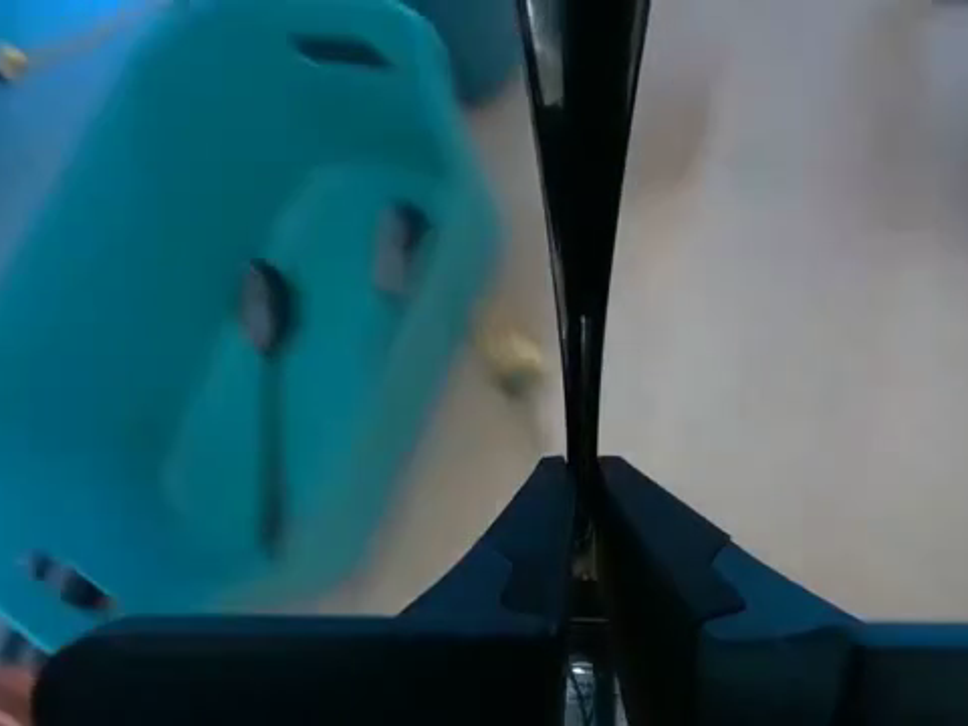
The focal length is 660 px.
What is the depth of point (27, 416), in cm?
30.5
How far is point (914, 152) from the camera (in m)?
0.29
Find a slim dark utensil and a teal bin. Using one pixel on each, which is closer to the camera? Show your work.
Slim dark utensil: pixel (577, 202), depth ≈ 7.8 cm
Teal bin: pixel (212, 345), depth ≈ 37.7 cm
Comparison: 7.8 < 37.7
Closer to the camera: slim dark utensil
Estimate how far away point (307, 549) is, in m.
0.24
